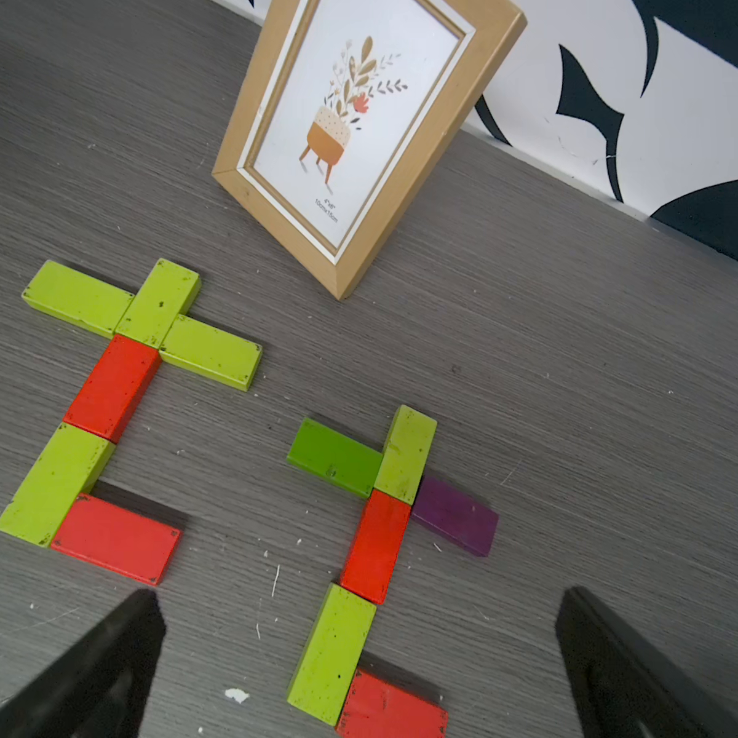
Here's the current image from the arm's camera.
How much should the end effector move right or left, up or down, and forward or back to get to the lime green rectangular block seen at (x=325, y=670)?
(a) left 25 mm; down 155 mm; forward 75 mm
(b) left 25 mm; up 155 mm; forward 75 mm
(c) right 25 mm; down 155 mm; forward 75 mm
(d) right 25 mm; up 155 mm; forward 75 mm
a
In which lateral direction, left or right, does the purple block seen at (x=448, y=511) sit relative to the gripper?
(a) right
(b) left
a
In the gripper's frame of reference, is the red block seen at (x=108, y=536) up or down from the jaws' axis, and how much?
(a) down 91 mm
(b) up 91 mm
a
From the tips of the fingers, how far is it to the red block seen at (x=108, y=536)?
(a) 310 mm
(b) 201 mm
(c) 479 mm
b
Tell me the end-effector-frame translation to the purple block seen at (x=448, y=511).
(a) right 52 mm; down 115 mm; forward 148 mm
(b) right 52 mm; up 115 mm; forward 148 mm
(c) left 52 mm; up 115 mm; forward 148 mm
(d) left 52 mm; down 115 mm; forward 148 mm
a
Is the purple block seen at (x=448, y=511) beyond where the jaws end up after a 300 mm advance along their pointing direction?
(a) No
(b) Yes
a
